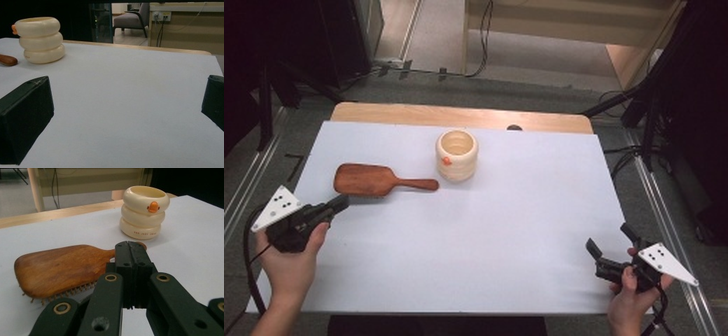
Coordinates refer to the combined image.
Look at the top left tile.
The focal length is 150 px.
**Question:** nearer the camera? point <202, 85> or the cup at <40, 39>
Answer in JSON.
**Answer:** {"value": "point <202, 85>"}

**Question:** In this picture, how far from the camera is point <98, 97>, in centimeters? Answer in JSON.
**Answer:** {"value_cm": 24.4}

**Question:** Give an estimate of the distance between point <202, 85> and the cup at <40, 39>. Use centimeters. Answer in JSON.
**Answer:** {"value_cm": 35.2}

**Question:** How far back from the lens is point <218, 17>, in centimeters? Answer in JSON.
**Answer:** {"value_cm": 122.7}

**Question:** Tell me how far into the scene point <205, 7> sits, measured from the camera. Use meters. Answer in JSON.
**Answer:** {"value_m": 1.231}

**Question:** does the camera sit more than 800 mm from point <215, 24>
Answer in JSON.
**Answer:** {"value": true}

